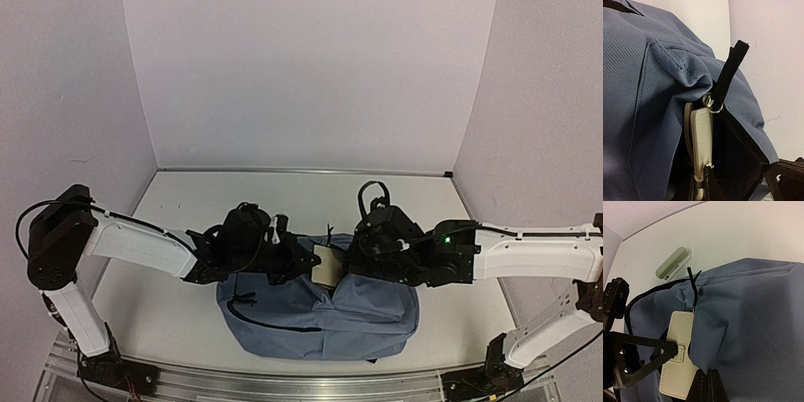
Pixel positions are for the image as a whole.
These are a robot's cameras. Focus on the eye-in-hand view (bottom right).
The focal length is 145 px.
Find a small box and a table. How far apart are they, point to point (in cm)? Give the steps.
Small box: pixel (673, 263), depth ≈ 35.9 cm
Table: pixel (746, 234), depth ≈ 33.3 cm
Difference across the image ≈ 20.0 cm
Depth difference = 35.9 − 33.3 = 2.6 cm
Distance = √(difference across the image² + depth difference²) = √(20.0² + 2.6²) = 20.2 cm
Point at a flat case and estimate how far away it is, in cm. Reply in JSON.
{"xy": [677, 369], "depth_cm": 14.8}
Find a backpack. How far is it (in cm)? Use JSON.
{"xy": [759, 326], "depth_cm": 19.8}
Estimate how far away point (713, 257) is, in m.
0.353
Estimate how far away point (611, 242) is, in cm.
62.3
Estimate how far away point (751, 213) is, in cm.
35.2
